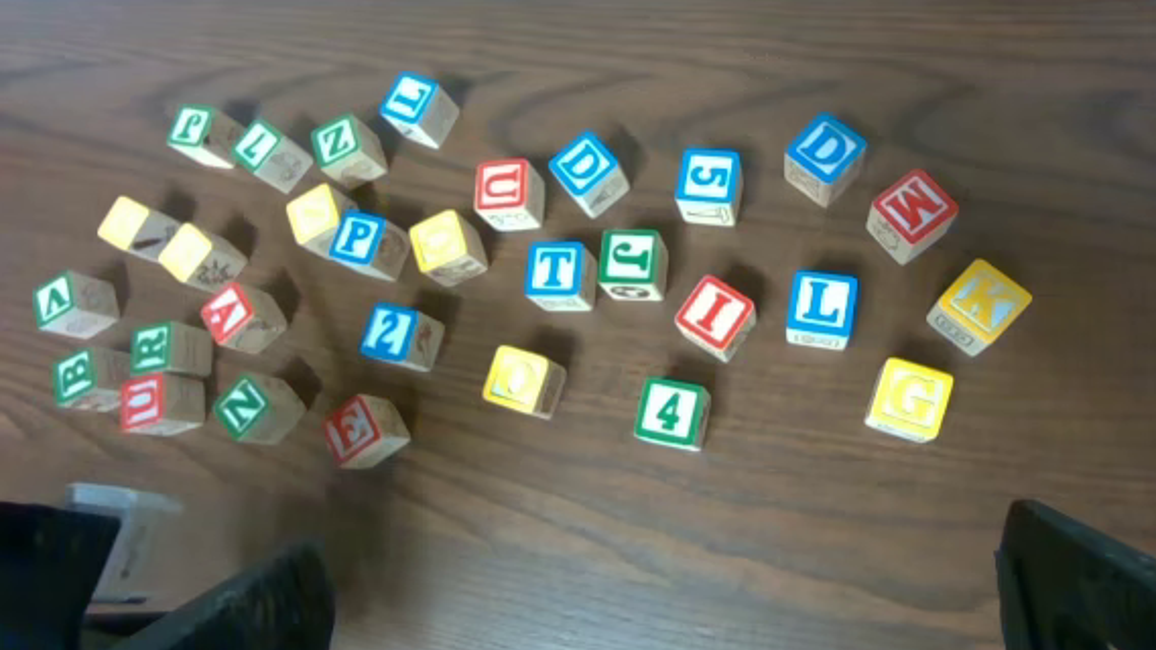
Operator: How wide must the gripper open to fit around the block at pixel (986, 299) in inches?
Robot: 1.5
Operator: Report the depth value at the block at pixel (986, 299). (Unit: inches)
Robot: 11.9
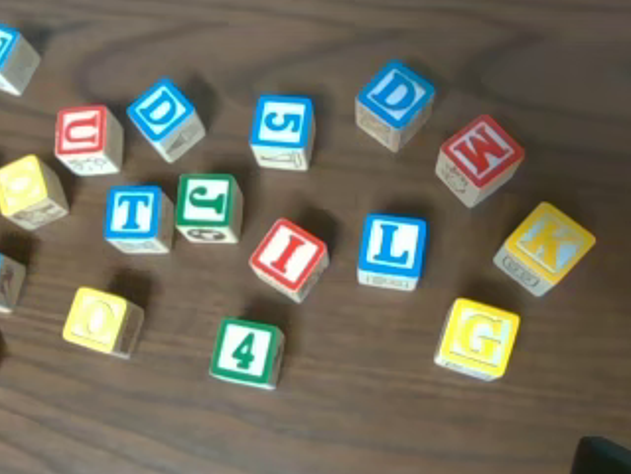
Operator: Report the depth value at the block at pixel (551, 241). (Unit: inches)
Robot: 11.9
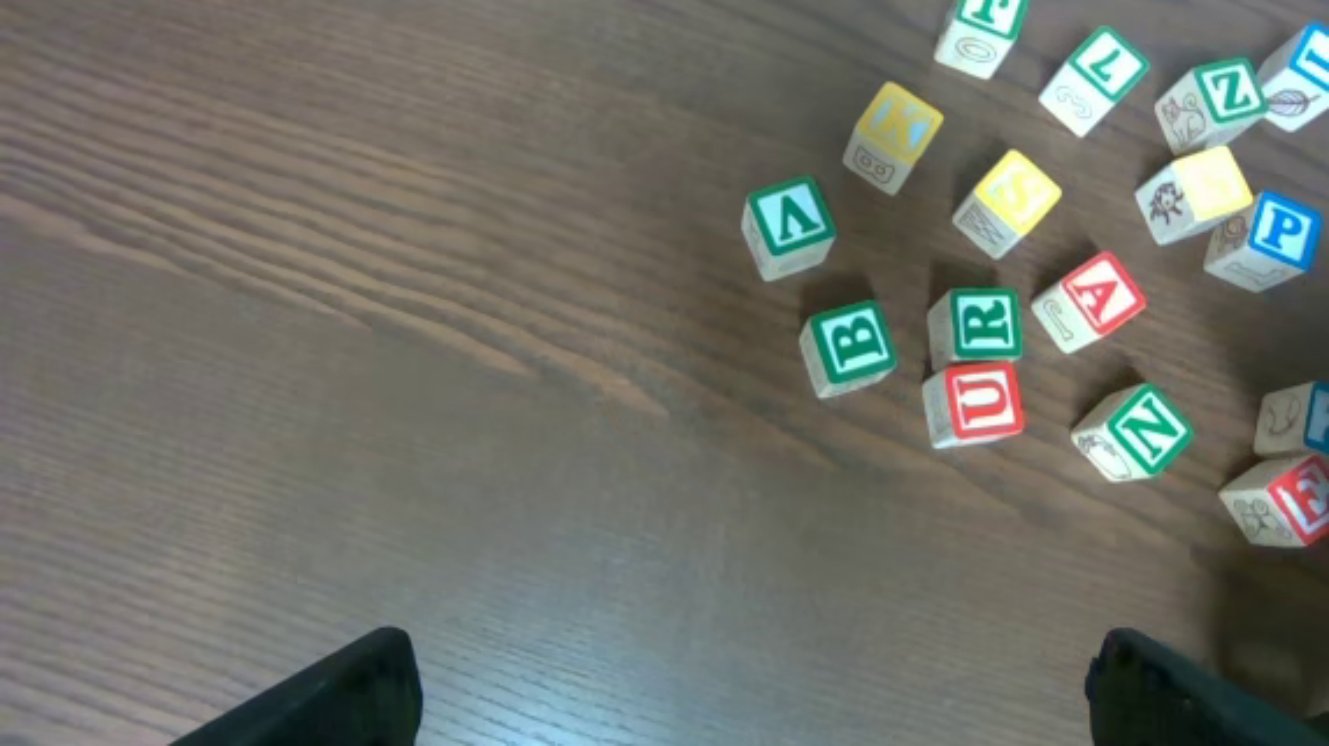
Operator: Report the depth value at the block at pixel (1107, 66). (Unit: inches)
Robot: 13.4
